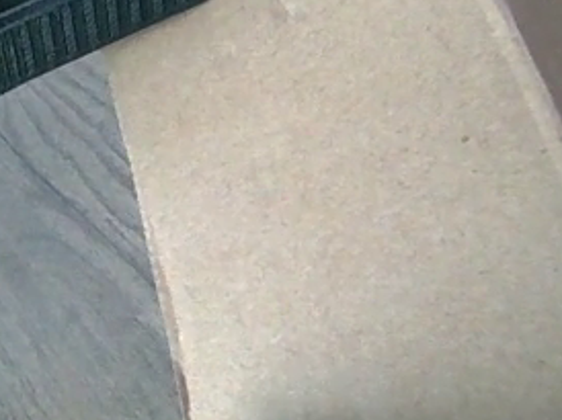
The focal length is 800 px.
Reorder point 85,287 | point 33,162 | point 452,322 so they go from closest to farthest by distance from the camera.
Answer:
point 452,322 < point 85,287 < point 33,162

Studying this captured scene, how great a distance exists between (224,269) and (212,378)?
0.015 metres

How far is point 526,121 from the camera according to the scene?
86 millimetres

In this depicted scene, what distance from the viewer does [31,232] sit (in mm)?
356

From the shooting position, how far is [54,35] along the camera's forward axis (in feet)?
0.393

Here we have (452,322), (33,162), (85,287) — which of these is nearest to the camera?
(452,322)

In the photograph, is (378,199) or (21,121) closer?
(378,199)

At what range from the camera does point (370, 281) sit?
0.307 feet

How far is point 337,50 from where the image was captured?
10.5 centimetres

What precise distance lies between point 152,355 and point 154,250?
0.170m

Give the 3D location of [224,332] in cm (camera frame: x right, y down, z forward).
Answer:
(-0.8, 1.6, 10.6)

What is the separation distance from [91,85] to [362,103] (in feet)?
0.882

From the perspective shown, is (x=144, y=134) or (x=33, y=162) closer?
(x=144, y=134)

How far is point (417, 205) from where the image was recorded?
9.2 centimetres

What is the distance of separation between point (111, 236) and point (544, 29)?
9.36 inches

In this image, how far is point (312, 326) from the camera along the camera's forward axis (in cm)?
9.7

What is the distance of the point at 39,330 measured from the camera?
0.334 metres

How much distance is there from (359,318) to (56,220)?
27.3 cm

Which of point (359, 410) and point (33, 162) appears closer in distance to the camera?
point (359, 410)

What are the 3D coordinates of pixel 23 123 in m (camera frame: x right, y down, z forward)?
(-0.127, -0.043, 0.385)

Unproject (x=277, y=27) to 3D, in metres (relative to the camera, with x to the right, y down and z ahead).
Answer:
(-0.001, -0.025, 0.112)

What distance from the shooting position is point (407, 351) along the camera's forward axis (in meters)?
0.089

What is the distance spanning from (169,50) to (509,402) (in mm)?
74
